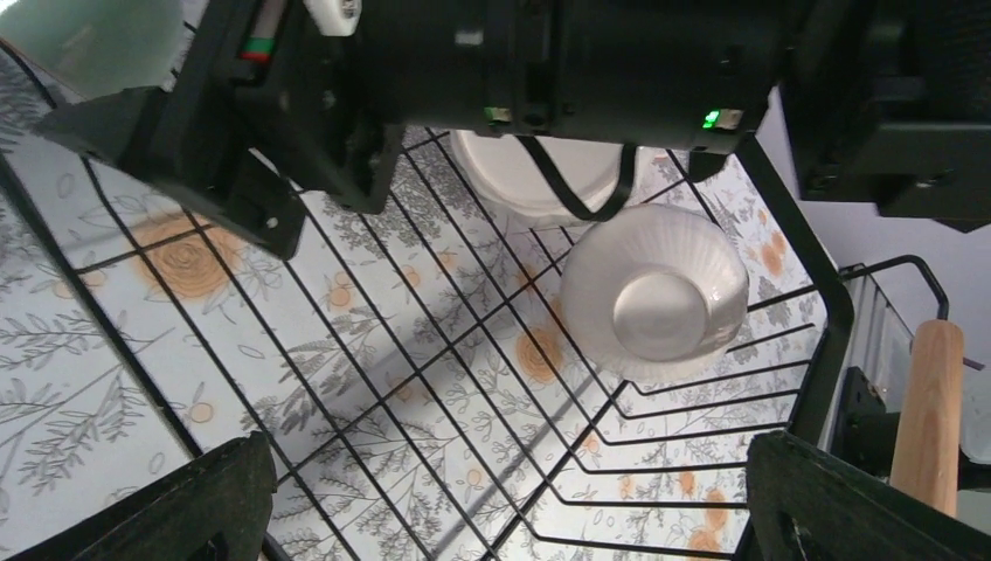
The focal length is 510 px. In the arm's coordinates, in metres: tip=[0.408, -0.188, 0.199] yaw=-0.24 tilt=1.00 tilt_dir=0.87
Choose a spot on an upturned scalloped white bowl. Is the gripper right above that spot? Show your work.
Upturned scalloped white bowl: at (655, 306)
Spot straight below the gripper: (285, 487)
Gap right in the image: about 0.162 m
Gap up in the image: about 0.093 m
Image right, in the arm's axes = (cos(yaw), sin(yaw)) = (cos(-0.24), sin(-0.24)) = (0.971, -0.238)
Image up, in the arm's axes = (-sin(yaw), cos(yaw)) = (0.238, 0.971)
Move = gap right * image right + gap up * image up = 0.162 * (0.971, -0.238) + 0.093 * (0.238, 0.971) = (0.179, 0.052) m
Goal = tip + move = (0.408, -0.188) + (0.179, 0.052) = (0.587, -0.136) m
Distance to move = sqrt(0.179^2 + 0.052^2) = 0.186 m
Lined up (within 0.02 m)? 0.186 >= 0.02, so no
